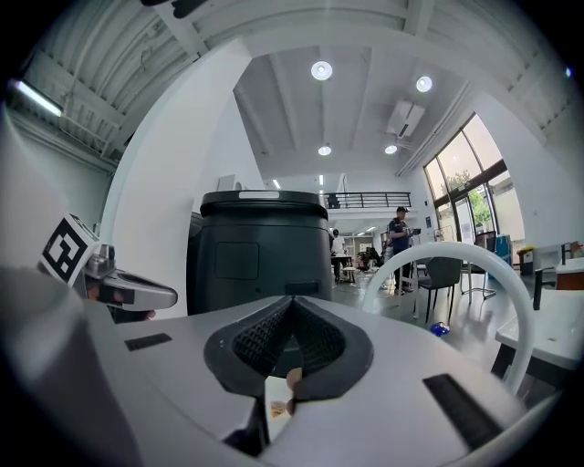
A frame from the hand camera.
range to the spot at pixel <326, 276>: 19 inches.
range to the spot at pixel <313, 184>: 244 inches.
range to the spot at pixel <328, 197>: 241 inches.
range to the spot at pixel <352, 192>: 221 inches.
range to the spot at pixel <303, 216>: 19 inches.
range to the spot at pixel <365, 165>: 212 inches.
